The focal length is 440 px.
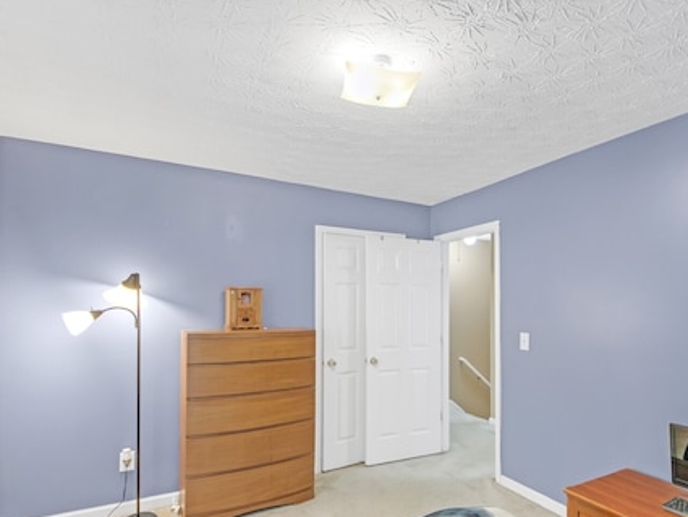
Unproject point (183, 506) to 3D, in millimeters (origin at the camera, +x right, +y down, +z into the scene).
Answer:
(-987, 1563, 2890)

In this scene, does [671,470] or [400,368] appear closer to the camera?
[671,470]

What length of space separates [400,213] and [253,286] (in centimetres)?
159

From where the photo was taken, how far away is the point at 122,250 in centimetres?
329

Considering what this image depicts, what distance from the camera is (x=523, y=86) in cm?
201

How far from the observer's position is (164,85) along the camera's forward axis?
7.30 ft

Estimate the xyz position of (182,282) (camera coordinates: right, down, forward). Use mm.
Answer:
(-1159, 185, 3427)

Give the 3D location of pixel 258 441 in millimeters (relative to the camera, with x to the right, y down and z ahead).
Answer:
(-563, 1247, 3069)

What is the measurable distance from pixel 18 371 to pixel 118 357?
526 mm

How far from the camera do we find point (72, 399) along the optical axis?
10.2 ft

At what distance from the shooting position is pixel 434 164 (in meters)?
3.18

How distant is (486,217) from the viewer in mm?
3662

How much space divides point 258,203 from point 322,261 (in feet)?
2.37

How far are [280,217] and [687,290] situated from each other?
2908 mm

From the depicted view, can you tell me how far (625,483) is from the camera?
2.15 meters

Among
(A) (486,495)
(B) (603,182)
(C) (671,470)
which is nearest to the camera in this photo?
(C) (671,470)

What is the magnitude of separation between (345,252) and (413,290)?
753mm

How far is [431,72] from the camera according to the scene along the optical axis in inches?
76.3

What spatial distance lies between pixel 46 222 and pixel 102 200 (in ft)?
1.14

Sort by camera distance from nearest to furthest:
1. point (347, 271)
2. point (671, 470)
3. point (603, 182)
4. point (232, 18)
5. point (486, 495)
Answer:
point (232, 18)
point (671, 470)
point (603, 182)
point (486, 495)
point (347, 271)

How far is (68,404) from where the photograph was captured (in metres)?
3.09

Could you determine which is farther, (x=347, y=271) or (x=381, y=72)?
(x=347, y=271)

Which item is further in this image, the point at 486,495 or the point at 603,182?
the point at 486,495
